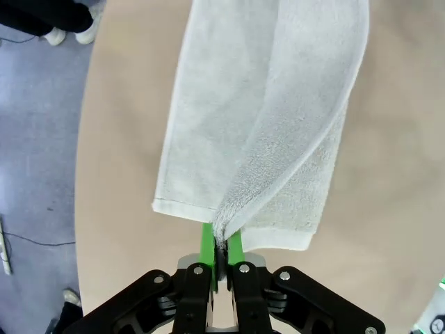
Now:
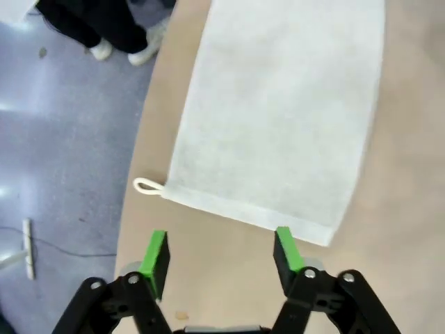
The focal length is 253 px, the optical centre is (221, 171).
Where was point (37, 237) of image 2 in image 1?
[9, 232]
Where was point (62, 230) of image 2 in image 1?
[32, 222]
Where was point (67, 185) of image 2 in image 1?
[32, 175]
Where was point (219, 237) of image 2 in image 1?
[168, 237]
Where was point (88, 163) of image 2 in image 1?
[50, 151]
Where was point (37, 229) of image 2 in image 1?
[7, 223]
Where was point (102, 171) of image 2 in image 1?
[65, 158]
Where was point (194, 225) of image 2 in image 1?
[142, 226]
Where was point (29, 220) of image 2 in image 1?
[0, 215]
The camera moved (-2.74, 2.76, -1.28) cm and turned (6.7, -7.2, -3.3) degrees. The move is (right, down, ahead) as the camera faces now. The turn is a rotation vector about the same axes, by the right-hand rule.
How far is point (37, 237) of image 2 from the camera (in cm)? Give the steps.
In image 1: (9, 232)
Lens distortion: too large to triangulate
Depth by eye ≈ 137.4 cm
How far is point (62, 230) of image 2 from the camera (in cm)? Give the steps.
In image 1: (32, 222)
Lens distortion: too large to triangulate
Depth by eye ≈ 133.3 cm
